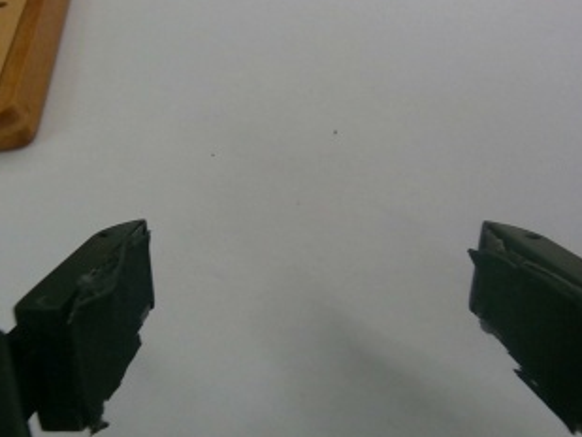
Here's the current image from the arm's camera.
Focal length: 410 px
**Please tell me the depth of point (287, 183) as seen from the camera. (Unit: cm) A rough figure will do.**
17 centimetres

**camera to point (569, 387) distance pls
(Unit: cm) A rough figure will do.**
7 centimetres

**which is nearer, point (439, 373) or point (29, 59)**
point (439, 373)

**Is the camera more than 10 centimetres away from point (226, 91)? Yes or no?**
yes

